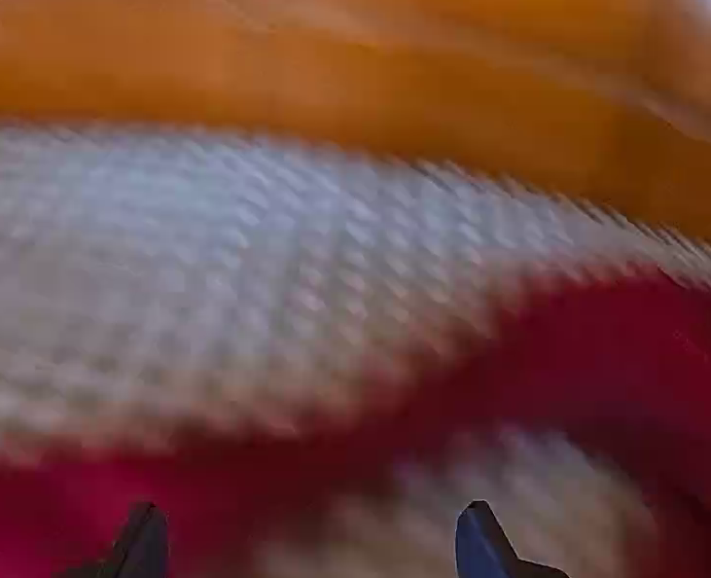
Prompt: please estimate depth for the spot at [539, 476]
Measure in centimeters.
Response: 28.5 centimeters.

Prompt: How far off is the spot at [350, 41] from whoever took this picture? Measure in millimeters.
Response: 589 millimeters.

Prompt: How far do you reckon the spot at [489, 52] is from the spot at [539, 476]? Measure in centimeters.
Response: 45.8 centimeters.

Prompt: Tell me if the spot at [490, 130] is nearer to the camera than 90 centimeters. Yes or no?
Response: Yes.

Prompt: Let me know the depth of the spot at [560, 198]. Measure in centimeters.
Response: 59.1 centimeters.

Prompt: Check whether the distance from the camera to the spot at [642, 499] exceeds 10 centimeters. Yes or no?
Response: Yes.

